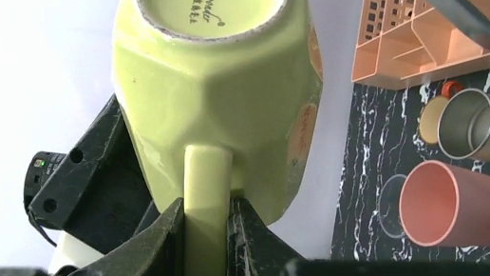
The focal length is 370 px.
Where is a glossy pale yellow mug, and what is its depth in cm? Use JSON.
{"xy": [217, 78], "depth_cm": 10.3}
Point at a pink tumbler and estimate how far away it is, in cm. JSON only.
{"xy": [440, 215], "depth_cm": 41.6}
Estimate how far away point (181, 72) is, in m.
0.105
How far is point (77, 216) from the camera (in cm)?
21.8
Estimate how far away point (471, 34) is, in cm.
31.2
